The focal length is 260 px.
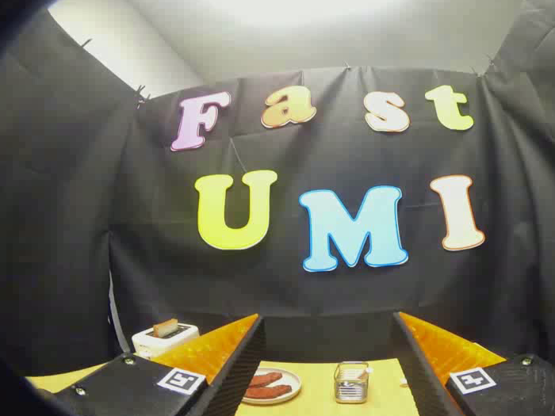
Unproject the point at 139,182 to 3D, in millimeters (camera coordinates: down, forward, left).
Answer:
(-129, 1031, 616)

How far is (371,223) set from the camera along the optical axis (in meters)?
0.701

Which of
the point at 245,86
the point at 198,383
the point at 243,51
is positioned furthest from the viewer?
the point at 243,51

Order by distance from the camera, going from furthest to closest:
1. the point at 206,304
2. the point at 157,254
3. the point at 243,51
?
the point at 243,51 → the point at 157,254 → the point at 206,304

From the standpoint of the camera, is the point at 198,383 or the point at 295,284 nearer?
the point at 198,383

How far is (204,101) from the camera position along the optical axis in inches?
43.38

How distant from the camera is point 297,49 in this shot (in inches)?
84.06

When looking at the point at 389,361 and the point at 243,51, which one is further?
the point at 243,51

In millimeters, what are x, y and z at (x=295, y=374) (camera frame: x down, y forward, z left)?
(461, 508, -19)

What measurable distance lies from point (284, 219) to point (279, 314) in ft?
1.093

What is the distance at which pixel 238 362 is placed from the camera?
97 mm

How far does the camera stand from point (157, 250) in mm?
909

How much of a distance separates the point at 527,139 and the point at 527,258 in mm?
473

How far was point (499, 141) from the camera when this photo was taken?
633mm

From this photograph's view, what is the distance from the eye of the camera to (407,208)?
69.1cm

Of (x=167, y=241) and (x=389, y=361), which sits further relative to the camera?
(x=167, y=241)

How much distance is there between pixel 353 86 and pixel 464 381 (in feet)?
3.519

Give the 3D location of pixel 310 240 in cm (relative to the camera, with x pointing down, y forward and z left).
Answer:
(10.9, 74.7, -9.4)

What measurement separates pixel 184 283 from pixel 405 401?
30.77 inches

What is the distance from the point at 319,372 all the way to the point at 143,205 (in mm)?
936

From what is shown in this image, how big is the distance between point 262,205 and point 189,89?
2.997 feet

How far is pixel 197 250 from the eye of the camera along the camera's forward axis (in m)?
0.859

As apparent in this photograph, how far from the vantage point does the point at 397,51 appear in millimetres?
1790
